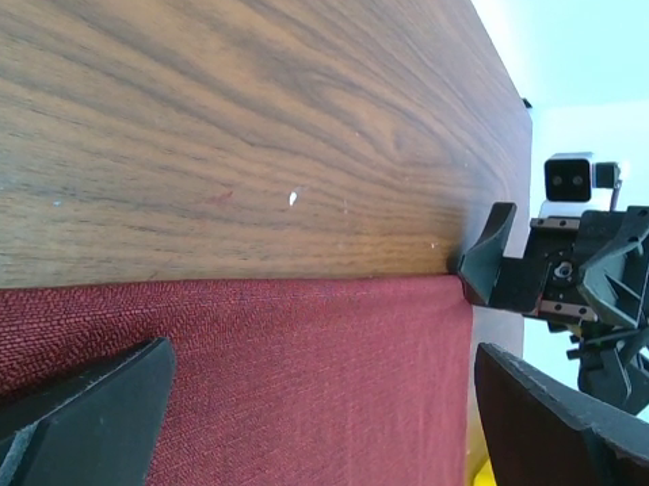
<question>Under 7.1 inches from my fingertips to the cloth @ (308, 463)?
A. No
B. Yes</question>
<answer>B</answer>
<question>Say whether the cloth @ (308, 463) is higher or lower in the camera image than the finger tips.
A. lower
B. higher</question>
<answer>A</answer>
